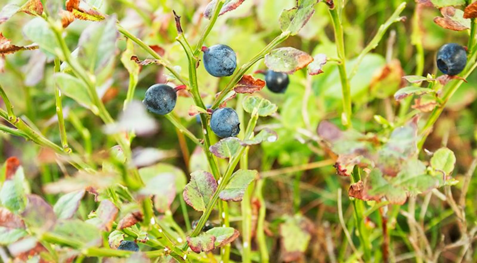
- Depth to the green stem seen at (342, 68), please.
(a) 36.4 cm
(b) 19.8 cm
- b
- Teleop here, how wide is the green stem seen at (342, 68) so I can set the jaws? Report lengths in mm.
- 2 mm
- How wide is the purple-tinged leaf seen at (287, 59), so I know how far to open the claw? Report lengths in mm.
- 6 mm
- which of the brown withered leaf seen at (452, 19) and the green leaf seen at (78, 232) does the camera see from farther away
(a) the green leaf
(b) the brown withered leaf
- b
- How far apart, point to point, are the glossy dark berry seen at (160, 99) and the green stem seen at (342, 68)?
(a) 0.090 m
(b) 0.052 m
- b
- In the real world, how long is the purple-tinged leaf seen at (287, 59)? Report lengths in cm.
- 1.0 cm
